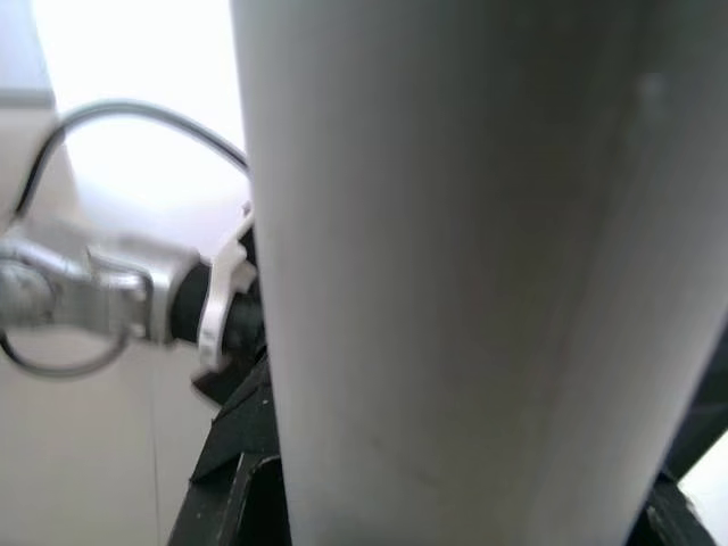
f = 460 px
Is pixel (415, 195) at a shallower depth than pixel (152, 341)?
yes
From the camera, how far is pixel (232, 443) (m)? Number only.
0.066
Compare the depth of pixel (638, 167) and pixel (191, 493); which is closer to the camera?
pixel (638, 167)
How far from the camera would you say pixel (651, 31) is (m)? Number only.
0.036
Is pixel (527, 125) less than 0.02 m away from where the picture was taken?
no
